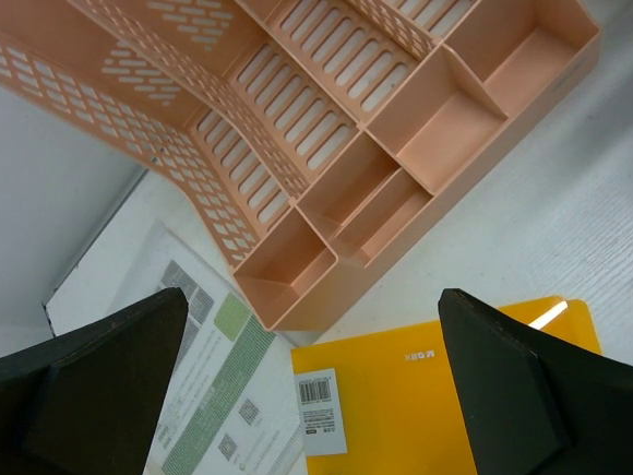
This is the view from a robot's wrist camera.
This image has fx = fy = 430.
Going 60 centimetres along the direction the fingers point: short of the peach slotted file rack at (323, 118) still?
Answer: No.
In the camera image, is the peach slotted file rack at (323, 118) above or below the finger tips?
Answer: Above.
